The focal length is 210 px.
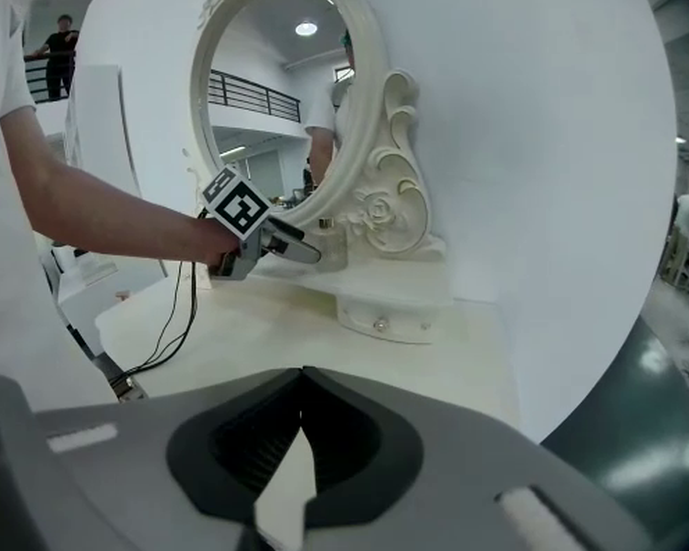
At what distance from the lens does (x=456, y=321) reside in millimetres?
385

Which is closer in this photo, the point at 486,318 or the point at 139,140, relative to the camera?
the point at 486,318

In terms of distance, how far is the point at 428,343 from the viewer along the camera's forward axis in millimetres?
339

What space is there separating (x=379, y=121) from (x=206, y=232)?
329mm

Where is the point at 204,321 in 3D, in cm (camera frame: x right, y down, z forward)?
(-31.5, 10.8, 40.7)

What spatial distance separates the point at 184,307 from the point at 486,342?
68.2cm

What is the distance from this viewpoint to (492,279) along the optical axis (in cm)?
37.8

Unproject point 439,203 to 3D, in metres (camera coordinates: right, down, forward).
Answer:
(0.168, -0.123, 0.349)

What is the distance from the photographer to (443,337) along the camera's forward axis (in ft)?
1.16

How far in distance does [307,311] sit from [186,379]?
0.879ft

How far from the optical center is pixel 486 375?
279 mm

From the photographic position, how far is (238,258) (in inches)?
11.48

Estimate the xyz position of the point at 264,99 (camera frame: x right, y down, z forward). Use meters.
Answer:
(-1.644, -4.019, 3.642)

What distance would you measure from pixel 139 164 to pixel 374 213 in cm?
120.3

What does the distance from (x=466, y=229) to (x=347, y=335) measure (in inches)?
11.10

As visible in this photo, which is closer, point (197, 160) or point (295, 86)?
point (197, 160)

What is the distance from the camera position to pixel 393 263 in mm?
403

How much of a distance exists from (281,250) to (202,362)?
25.0 centimetres

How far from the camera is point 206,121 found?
0.44 meters

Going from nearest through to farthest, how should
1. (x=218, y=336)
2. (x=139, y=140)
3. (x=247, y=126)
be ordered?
(x=218, y=336), (x=139, y=140), (x=247, y=126)

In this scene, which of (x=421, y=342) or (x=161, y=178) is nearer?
(x=421, y=342)

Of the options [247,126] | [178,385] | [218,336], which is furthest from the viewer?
[247,126]

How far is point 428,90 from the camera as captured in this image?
26.5 cm
